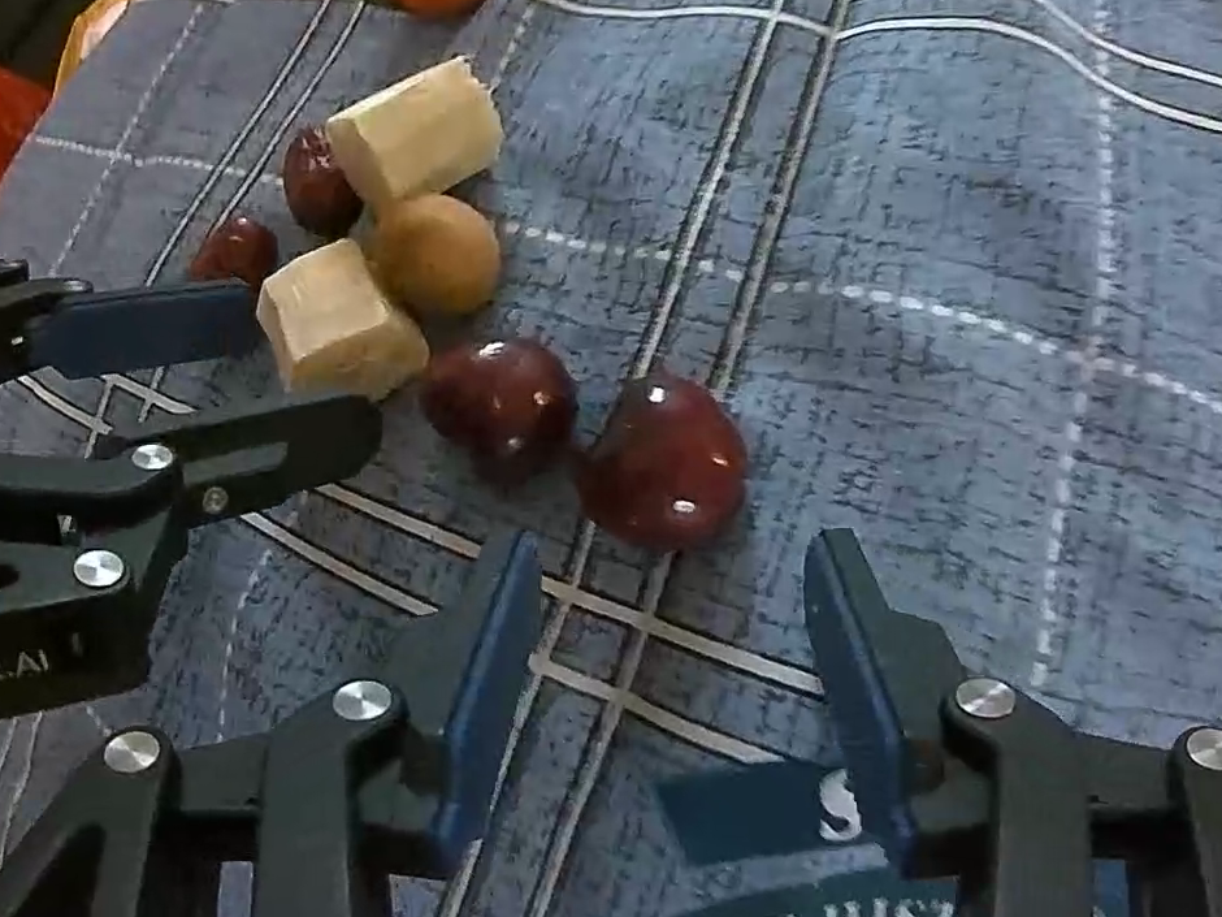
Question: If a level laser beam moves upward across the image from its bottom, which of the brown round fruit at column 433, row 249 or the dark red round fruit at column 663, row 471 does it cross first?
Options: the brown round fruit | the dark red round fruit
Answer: the dark red round fruit

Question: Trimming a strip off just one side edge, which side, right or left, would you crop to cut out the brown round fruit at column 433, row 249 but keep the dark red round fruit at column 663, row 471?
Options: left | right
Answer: left

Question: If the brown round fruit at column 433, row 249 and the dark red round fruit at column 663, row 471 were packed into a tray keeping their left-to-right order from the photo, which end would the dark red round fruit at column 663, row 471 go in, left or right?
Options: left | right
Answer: right

